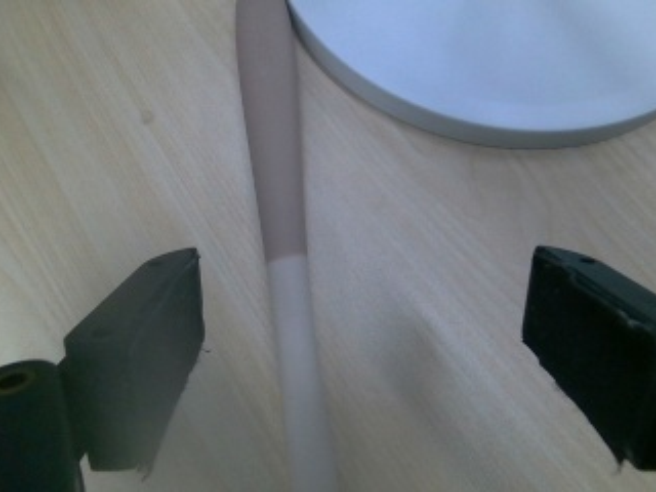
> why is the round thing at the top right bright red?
it's not red, it's a pale bluish grey.
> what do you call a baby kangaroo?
a joey
> Which has the larger distance to the camera, point (x=546, y=255) or point (x=570, y=50)?
point (x=570, y=50)
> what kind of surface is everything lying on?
a light wood-grain surface
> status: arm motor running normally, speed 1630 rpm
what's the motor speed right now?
1630 rpm
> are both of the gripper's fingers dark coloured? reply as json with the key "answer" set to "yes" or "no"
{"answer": "yes"}
